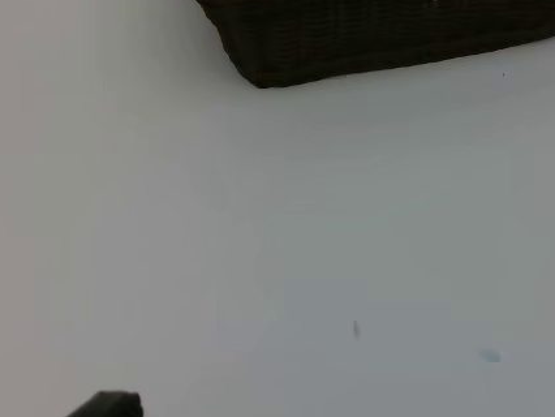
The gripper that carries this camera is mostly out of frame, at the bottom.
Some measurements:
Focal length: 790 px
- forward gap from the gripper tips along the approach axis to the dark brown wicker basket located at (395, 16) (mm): 401
